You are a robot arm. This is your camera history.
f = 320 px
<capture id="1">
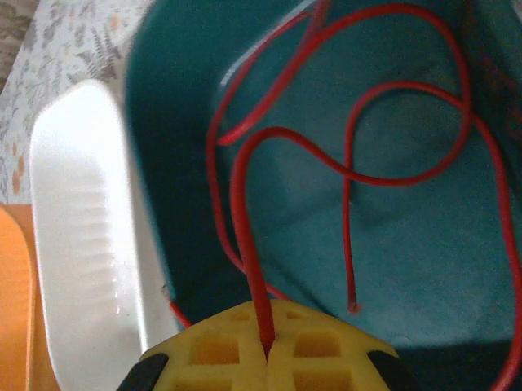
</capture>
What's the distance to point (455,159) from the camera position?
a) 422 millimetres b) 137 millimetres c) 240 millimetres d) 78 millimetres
b
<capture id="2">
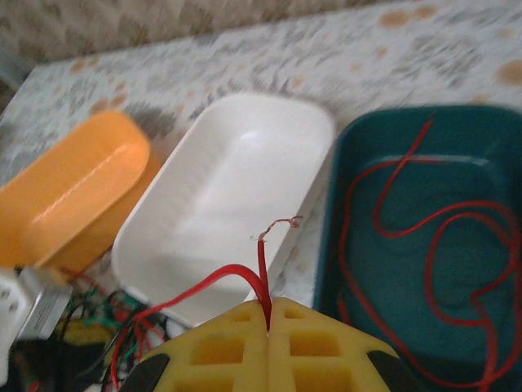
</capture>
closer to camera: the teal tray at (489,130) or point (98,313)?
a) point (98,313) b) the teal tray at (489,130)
b
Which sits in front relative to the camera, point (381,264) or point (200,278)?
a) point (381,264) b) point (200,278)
a
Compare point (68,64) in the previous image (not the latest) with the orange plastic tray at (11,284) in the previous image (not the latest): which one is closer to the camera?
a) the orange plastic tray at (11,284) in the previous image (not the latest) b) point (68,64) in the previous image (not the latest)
b
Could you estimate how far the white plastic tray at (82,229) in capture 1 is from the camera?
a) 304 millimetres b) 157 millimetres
a
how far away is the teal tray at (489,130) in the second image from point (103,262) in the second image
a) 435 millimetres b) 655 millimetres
a
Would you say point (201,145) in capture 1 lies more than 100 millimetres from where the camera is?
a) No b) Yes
b
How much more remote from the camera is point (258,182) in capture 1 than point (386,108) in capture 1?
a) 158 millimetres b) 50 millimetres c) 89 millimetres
b
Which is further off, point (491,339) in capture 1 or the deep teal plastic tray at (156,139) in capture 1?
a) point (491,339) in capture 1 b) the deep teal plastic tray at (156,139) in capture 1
b
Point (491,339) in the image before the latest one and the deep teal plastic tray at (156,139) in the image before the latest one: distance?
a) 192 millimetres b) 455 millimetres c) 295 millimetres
a
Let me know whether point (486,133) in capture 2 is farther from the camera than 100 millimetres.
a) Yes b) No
a
